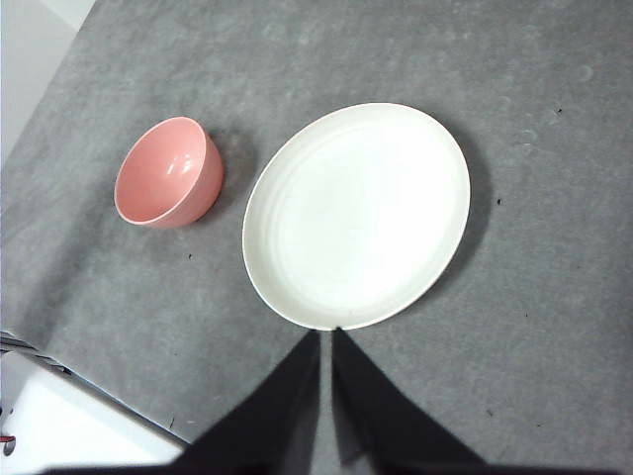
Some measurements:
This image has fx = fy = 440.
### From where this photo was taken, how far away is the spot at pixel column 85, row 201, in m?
It's 0.583 m away.

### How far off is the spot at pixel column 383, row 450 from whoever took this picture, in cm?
Around 6.9 cm.

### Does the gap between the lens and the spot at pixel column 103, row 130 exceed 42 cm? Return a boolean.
True

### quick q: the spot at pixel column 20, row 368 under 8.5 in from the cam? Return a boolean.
False

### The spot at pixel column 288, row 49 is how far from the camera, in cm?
It's 50.9 cm away.

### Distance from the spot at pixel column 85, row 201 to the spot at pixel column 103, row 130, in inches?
4.4 in

